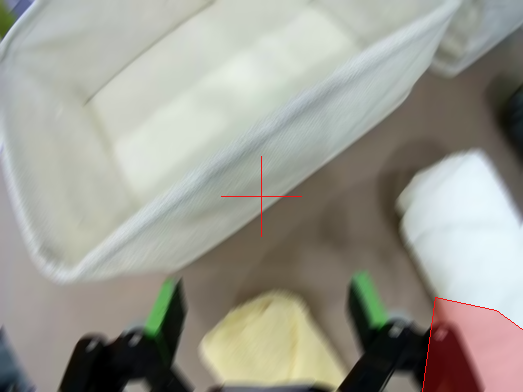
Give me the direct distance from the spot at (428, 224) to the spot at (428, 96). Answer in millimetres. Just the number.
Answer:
139
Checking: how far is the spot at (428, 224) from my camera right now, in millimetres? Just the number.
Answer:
172
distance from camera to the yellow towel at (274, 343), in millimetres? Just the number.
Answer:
169
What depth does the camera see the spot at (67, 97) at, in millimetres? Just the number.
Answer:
231
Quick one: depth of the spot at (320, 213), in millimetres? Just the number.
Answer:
240
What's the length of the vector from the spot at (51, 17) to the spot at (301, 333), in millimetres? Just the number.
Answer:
315
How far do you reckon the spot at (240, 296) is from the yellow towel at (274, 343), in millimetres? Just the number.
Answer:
78
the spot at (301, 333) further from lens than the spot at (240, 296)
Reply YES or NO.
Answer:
NO
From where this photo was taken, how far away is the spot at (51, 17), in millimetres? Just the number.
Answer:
169
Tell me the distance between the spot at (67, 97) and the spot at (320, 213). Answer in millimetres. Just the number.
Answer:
258
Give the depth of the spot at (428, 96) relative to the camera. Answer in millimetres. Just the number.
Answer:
236
